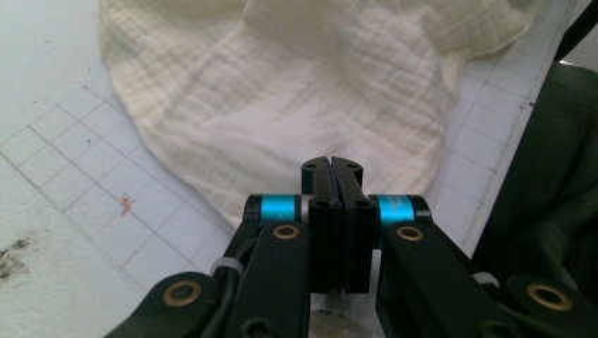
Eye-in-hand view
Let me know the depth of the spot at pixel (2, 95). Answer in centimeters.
The camera is 20.1 cm from the spot at pixel (2, 95).
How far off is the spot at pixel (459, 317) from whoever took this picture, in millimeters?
Estimated at 49 mm.
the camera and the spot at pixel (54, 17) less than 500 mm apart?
Yes.
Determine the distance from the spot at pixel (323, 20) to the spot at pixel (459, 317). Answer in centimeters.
It's about 15.4 cm.
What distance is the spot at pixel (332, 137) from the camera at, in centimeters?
Looks like 15.5 cm.
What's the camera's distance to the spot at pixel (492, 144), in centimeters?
I'd estimate 16.1 cm.
